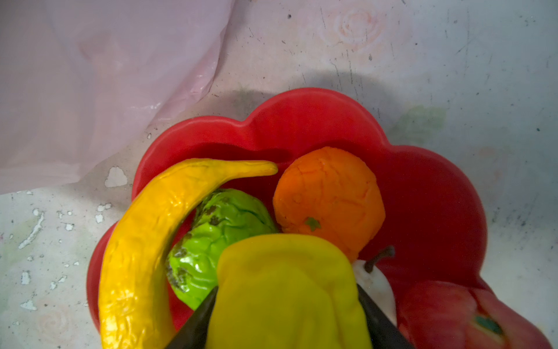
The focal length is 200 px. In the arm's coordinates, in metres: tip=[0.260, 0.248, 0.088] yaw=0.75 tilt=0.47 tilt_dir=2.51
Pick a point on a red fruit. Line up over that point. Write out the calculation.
Red fruit: at (452, 316)
Going straight down, the gripper lands at: (290, 244)
Offset right in the picture ≈ 0.080 m
Offset up in the picture ≈ -0.009 m
Picture right, in the arm's axes = (cos(yaw), sin(yaw)) = (cos(0.75), sin(0.75)) = (0.732, 0.682)
Picture up, in the arm's axes = (-sin(yaw), cos(yaw)) = (-0.682, 0.732)
Move = offset right × picture right + offset up × picture up = 0.080 × (0.732, 0.682) + (-0.009) × (-0.682, 0.732) = (0.065, 0.048) m
New position = tip + move = (0.260, 0.248) + (0.065, 0.048) = (0.325, 0.296) m
Distance to move = √(0.065² + 0.048²) = 0.081 m
Lined up before moving (within 0.02 m)? 0.081 ≥ 0.02, so no
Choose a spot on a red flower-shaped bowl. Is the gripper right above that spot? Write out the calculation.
Red flower-shaped bowl: at (434, 224)
Going straight down, the gripper lands at: (290, 244)
Offset right in the picture ≈ 0.094 m
Offset up in the picture ≈ 0.025 m
Picture right, in the arm's axes = (cos(yaw), sin(yaw)) = (cos(0.75), sin(0.75)) = (0.732, 0.682)
Picture up, in the arm's axes = (-sin(yaw), cos(yaw)) = (-0.682, 0.732)
Move = offset right × picture right + offset up × picture up = 0.094 × (0.732, 0.682) + 0.025 × (-0.682, 0.732) = (0.052, 0.082) m
New position = tip + move = (0.260, 0.248) + (0.052, 0.082) = (0.312, 0.330) m
Distance to move = √(0.052² + 0.082²) = 0.097 m
Lined up (within 0.02 m)? 0.097 ≥ 0.02, so no
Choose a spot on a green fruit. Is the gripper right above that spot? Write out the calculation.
Green fruit: at (233, 217)
Going straight down, the gripper lands at: (290, 244)
Offset right in the picture ≈ -0.027 m
Offset up in the picture ≈ 0.032 m
Picture right, in the arm's axes = (cos(yaw), sin(yaw)) = (cos(0.75), sin(0.75)) = (0.732, 0.682)
Picture up, in the arm's axes = (-sin(yaw), cos(yaw)) = (-0.682, 0.732)
Move = offset right × picture right + offset up × picture up = -0.027 × (0.732, 0.682) + 0.032 × (-0.682, 0.732) = (-0.042, 0.005) m
New position = tip + move = (0.260, 0.248) + (-0.042, 0.005) = (0.218, 0.253) m
Distance to move = √((-0.042)² + 0.005²) = 0.042 m
Lined up (within 0.02 m)? 0.042 ≥ 0.02, so no
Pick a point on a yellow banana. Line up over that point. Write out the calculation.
Yellow banana: at (134, 311)
Going straight down, the gripper lands at: (290, 244)
Offset right in the picture ≈ -0.079 m
Offset up in the picture ≈ -0.013 m
Picture right, in the arm's axes = (cos(yaw), sin(yaw)) = (cos(0.75), sin(0.75)) = (0.732, 0.682)
Picture up, in the arm's axes = (-sin(yaw), cos(yaw)) = (-0.682, 0.732)
Move = offset right × picture right + offset up × picture up = -0.079 × (0.732, 0.682) + (-0.013) × (-0.682, 0.732) = (-0.049, -0.063) m
New position = tip + move = (0.260, 0.248) + (-0.049, -0.063) = (0.211, 0.185) m
Distance to move = √((-0.049)² + (-0.063)²) = 0.080 m
Lined up before moving (within 0.02 m)? 0.080 ≥ 0.02, so no
